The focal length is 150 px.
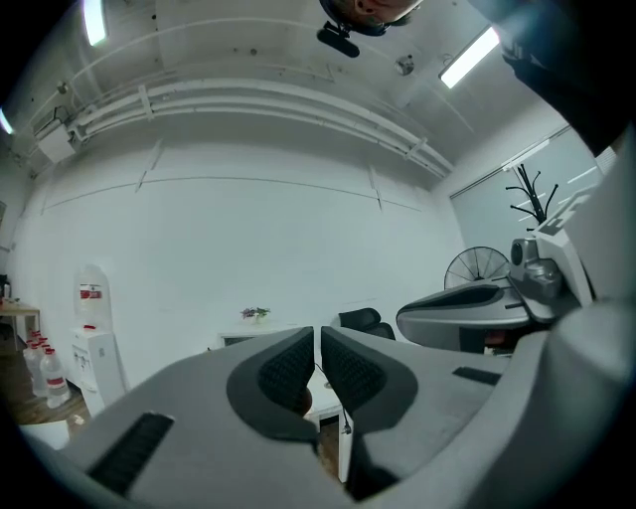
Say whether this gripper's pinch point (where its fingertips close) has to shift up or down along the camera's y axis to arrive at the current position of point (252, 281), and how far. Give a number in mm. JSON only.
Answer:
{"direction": "down", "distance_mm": 145}

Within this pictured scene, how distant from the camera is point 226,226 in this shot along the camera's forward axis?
3.462 ft

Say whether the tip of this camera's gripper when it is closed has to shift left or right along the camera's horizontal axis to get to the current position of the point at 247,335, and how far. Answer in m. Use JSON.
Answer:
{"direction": "left", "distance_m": 0.304}

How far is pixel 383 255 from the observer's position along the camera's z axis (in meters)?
1.506

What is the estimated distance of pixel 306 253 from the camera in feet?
4.017

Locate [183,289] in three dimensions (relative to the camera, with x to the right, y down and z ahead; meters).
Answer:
(-0.933, 0.249, 0.830)

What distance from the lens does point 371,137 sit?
1.461 metres

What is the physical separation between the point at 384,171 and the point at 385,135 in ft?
2.032

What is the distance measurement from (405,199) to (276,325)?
2.316 m

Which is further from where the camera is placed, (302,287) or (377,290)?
(377,290)

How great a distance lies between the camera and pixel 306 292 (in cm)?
113.4

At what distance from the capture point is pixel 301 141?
1614mm

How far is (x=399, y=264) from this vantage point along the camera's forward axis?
1561 mm

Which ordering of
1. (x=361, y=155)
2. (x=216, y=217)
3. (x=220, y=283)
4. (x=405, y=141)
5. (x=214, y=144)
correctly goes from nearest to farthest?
(x=220, y=283)
(x=216, y=217)
(x=214, y=144)
(x=405, y=141)
(x=361, y=155)

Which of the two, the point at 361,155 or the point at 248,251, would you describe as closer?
the point at 248,251

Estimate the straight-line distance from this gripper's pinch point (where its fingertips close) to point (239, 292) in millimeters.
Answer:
1040

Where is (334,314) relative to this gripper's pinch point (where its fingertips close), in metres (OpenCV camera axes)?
(0.134, 0.436, 1.048)

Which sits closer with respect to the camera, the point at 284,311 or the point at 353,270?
the point at 284,311

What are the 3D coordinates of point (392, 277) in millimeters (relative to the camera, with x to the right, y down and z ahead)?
(792, 249, 1472)

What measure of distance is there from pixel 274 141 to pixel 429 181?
2.863 meters

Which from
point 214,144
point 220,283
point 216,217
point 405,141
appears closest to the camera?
point 220,283

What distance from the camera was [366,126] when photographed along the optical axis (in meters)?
1.333

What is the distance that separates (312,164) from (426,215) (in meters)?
1.956

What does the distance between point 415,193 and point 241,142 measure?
2638mm

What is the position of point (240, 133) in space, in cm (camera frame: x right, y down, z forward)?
(-88.6, -141.5, 136.2)

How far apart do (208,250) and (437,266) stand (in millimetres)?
2717

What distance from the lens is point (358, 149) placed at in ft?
6.427
